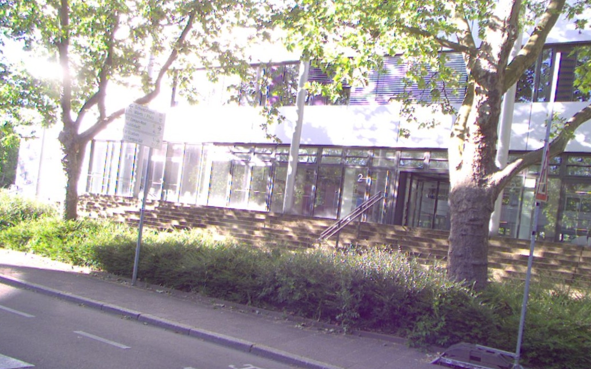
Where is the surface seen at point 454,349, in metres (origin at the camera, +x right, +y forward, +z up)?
(2.19, 7.39, -2.18)

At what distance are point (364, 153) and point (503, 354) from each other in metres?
19.0

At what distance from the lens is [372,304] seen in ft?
29.1

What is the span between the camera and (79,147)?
14.2 m

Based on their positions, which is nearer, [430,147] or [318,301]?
[318,301]

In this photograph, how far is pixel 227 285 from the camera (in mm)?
10315

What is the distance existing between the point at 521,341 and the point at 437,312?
50.1 inches

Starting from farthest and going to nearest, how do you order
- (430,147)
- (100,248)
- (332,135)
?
(332,135), (430,147), (100,248)

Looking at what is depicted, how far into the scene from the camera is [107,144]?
3255 cm

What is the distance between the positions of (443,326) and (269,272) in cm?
331

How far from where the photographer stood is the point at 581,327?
24.4 ft

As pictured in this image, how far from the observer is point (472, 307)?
7.82m

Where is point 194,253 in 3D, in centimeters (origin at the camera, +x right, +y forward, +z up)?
(-208, 1133, -140)

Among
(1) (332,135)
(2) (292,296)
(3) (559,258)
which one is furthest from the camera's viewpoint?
(1) (332,135)

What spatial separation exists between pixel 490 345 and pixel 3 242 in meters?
12.2

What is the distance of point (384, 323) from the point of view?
8.71 metres

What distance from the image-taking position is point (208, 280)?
10569 mm

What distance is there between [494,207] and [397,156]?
14303 mm

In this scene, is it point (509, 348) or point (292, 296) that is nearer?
point (509, 348)

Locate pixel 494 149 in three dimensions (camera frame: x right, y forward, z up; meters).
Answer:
(3.14, 8.74, 0.51)

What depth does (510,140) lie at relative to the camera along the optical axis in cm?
1666

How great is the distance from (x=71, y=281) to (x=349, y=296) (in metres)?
5.92

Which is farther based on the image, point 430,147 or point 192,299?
point 430,147
